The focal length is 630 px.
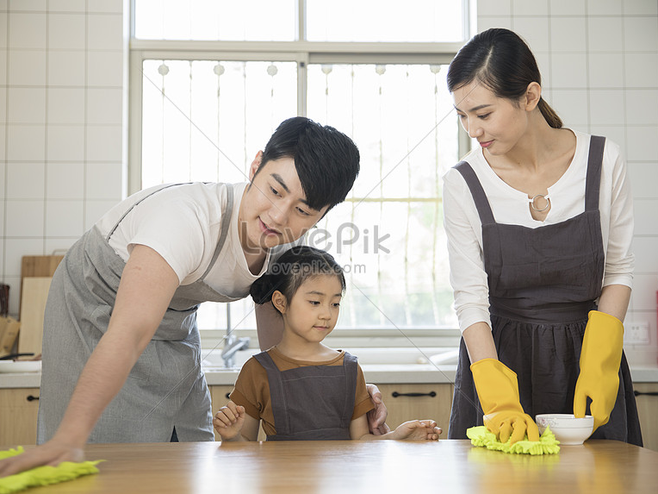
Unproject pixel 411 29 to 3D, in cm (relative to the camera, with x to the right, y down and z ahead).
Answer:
(35, -91, 264)

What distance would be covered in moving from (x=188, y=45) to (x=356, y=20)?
70 cm

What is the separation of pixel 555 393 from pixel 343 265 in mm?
509

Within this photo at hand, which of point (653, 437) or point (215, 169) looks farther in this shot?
point (215, 169)

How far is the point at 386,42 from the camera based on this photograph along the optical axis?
8.48ft

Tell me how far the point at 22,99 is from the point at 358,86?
1310 mm

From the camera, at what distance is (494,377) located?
977 mm

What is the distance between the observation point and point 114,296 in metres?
1.07

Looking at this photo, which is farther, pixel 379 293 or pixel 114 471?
pixel 379 293

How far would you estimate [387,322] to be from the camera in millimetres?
2548

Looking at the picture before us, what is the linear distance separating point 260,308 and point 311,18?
167 centimetres

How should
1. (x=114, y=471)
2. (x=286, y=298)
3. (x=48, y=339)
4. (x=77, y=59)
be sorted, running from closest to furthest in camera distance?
(x=114, y=471) → (x=48, y=339) → (x=286, y=298) → (x=77, y=59)

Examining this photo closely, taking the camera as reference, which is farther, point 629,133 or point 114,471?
point 629,133

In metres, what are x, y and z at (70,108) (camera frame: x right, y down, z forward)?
(-0.99, -0.53, 2.38)

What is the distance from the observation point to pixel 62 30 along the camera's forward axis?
2388mm

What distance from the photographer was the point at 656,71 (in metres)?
2.51

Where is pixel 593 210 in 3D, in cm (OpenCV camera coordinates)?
(47, -6, 111)

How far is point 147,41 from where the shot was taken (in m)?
2.52

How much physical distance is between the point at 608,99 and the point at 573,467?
210cm

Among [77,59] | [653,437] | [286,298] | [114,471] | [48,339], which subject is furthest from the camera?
[77,59]

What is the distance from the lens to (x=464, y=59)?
1120mm

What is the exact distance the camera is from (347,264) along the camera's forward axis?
142cm

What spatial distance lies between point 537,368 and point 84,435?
31.5 inches
